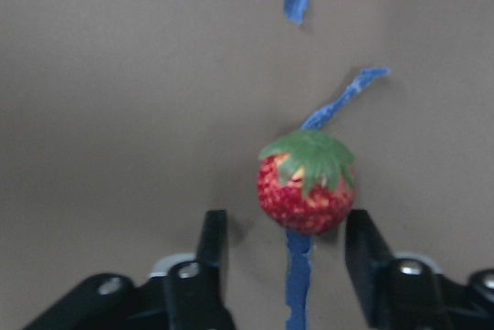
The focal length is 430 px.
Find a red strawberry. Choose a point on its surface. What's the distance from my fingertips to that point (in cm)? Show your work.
Where the fingertips would meet: pixel (287, 239), depth ≈ 15.9 cm
Red strawberry: pixel (305, 180), depth ≈ 12.3 cm
Forward = object depth - fingertip depth = 12.3 - 15.9 = -3.6 cm
Right of the fingertips ≈ 0.3 cm
Down from the fingertips ≈ -2.6 cm
Total distance = √(forward² + right² + down²) = √((-3.6)² + 0.3² + (-2.6)²) = 4.5 cm
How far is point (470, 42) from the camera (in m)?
0.139
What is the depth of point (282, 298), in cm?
16.7
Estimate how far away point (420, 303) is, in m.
0.096
